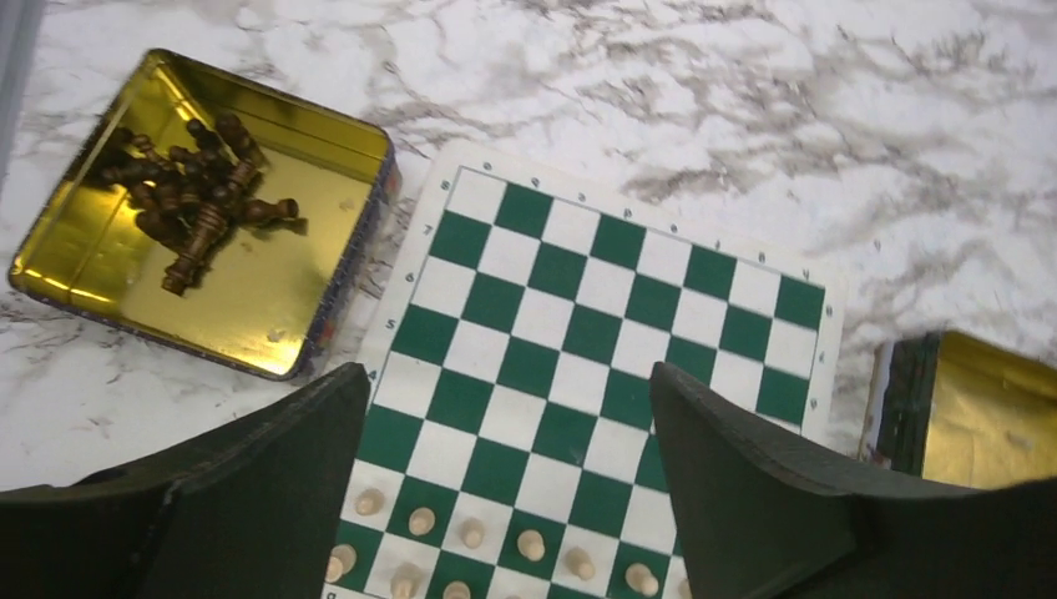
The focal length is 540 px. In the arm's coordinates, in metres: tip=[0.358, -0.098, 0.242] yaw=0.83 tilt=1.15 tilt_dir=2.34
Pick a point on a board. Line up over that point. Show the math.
Board: at (560, 287)
Spot straight below the gripper: (476, 424)
Offset right in the picture ≈ 0.057 m
Offset up in the picture ≈ 0.097 m
Picture right, in the arm's axes = (cos(yaw), sin(yaw)) = (cos(0.83), sin(0.83)) = (0.675, 0.738)
Picture up, in the arm's axes = (-sin(yaw), cos(yaw)) = (-0.738, 0.675)
Move = offset right × picture right + offset up × picture up = 0.057 × (0.675, 0.738) + 0.097 × (-0.738, 0.675) = (-0.033, 0.108) m
Target = tip + move = (0.358, -0.098) + (-0.033, 0.108) = (0.325, 0.010) m
Distance to move = √((-0.033)² + 0.108²) = 0.113 m
Lined up before the move (within 0.02 m)? 0.113 ≥ 0.02, so no
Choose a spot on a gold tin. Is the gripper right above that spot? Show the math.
Gold tin: at (254, 321)
Spot straight below the gripper: (476, 424)
Offset right in the picture ≈ -0.149 m
Offset up in the picture ≈ 0.067 m
Picture right, in the arm's axes = (cos(yaw), sin(yaw)) = (cos(0.83), sin(0.83)) = (0.675, 0.738)
Picture up, in the arm's axes = (-sin(yaw), cos(yaw)) = (-0.738, 0.675)
Move = offset right × picture right + offset up × picture up = -0.149 × (0.675, 0.738) + 0.067 × (-0.738, 0.675) = (-0.150, -0.065) m
Target = tip + move = (0.358, -0.098) + (-0.150, -0.065) = (0.208, -0.163) m
Distance to move = √((-0.150)² + (-0.065)²) = 0.163 m
Lined up (within 0.02 m)? 0.163 ≥ 0.02, so no
